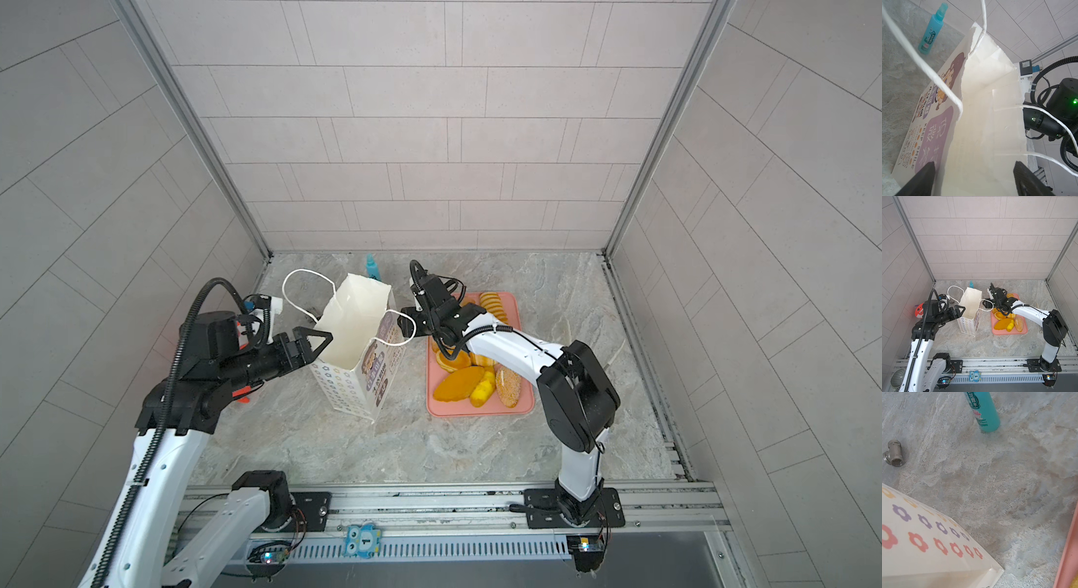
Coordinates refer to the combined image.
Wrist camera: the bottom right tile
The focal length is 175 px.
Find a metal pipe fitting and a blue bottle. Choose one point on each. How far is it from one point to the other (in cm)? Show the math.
Metal pipe fitting: at (894, 457), depth ≈ 34.5 cm
Blue bottle: at (975, 394), depth ≈ 22.8 cm
Offset in the image plane ≈ 16.0 cm
Depth offset = 34.5 - 22.8 = 11.7 cm
Straight-line distance = sqrt(offset in the image plane^2 + depth offset^2) = sqrt(16.0^2 + 11.7^2) = 19.8 cm
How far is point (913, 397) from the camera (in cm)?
40.4
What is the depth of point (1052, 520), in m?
0.222
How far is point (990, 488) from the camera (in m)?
0.268
